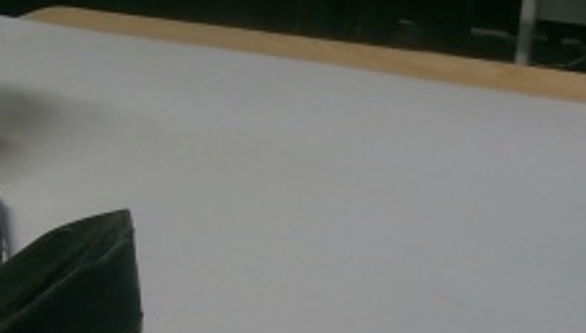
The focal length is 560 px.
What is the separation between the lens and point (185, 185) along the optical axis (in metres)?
0.318

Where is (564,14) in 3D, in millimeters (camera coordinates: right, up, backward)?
(782, 439, -1551)

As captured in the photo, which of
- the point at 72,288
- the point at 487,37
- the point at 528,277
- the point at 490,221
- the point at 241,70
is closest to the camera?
the point at 72,288

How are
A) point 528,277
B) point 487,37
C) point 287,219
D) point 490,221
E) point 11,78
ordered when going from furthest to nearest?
point 487,37 → point 11,78 → point 287,219 → point 490,221 → point 528,277

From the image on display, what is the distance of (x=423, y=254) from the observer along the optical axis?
248mm

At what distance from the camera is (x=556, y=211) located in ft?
0.861

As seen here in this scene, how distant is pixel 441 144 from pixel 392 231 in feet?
0.286

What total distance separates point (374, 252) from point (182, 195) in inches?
4.46

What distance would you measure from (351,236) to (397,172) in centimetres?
6.0

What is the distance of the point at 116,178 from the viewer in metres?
0.332

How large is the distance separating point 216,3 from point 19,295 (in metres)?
1.577

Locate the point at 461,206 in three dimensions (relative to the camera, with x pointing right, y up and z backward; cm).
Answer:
(8.6, -2.0, -27.5)

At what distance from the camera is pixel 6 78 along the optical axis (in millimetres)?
480

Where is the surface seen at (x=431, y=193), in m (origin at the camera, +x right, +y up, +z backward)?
(0.073, -0.014, -0.287)

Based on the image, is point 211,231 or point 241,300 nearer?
point 241,300

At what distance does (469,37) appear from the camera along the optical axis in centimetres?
186.4

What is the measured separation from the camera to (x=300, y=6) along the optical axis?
1.608 metres

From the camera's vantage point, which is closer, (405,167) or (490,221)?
(490,221)

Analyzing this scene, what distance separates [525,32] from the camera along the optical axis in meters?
1.571

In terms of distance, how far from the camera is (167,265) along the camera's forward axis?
0.860ft

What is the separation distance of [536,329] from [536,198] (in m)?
0.088

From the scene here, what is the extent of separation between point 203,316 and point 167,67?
0.922 feet

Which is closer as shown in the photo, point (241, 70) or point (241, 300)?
point (241, 300)
